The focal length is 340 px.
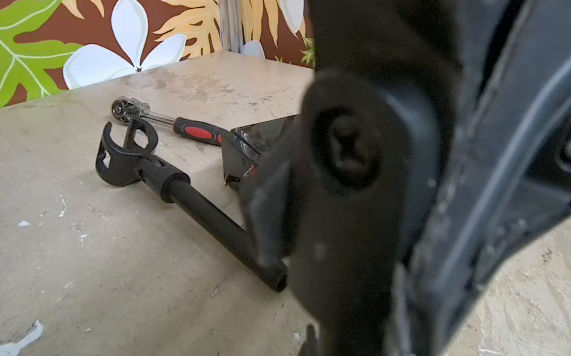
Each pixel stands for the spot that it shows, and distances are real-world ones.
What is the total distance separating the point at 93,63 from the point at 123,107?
0.721 ft

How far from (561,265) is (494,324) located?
90mm

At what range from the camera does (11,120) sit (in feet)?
1.464

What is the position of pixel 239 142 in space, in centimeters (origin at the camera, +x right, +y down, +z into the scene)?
(-3.5, -2.7, 29.1)

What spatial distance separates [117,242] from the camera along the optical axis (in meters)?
0.272

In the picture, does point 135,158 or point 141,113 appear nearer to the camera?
point 135,158

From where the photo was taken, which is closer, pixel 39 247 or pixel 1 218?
pixel 39 247

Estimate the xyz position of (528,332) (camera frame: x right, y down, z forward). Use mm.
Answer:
(149, 89, 189)

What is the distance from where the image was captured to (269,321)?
209 millimetres

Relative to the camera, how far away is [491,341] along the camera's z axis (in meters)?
0.186

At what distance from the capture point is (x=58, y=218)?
29.6 cm

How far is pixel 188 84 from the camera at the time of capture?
560 mm

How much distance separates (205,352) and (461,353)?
141 mm

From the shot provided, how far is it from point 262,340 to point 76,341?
96mm

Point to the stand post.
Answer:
[344, 163]

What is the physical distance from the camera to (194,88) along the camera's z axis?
543 mm

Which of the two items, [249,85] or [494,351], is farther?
[249,85]

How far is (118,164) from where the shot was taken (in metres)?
0.302
